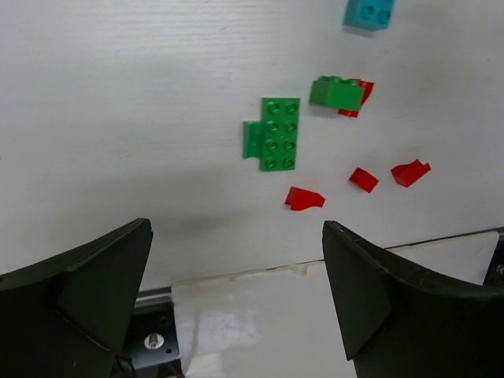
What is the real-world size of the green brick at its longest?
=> Taking its longest dimension, the green brick measures about 4.3 centimeters.
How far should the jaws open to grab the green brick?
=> In reality, the green brick is 2.4 centimeters wide.
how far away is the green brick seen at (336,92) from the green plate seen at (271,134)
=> The vector from the green plate to the green brick has a length of 6.2 centimeters.
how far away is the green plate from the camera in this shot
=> The distance between the lens and the green plate is 26.5 centimeters.
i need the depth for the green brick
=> As far as I can tell, the green brick is 24.5 centimeters from the camera.
